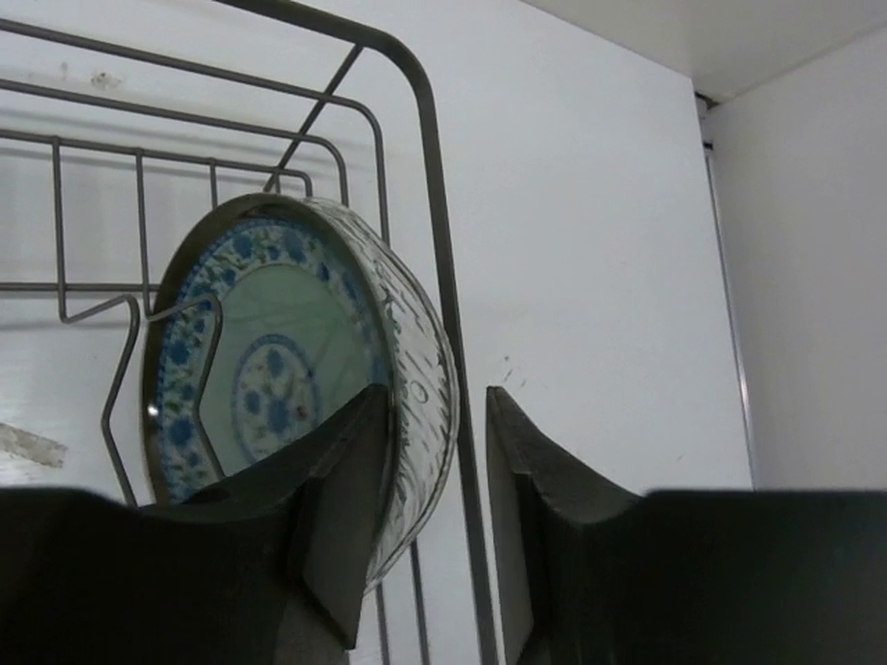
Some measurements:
Determine whether the gripper fingers lie to the left or right of the bluish patterned plate @ 302,347 in image coordinates.
Answer: right
In the camera's frame, what displacement brings the rack @ 121,294 to where the bluish patterned plate @ 302,347 is? Give left/right, up/down and forward/back. Measure in inches. Round it.
Answer: right by 4 / down by 1 / back by 2
